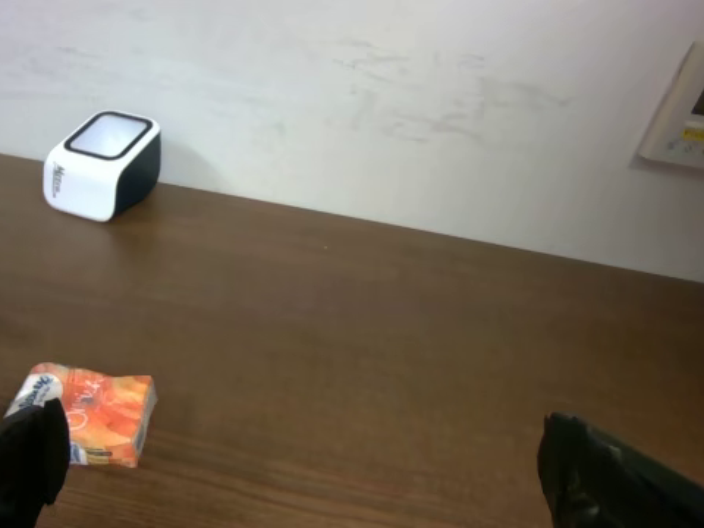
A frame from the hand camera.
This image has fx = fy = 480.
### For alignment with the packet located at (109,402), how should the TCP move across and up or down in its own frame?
The gripper should go 4.2 inches to the left and 4.6 inches down.

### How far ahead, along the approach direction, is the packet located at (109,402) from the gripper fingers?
About 5.7 inches along the axis.

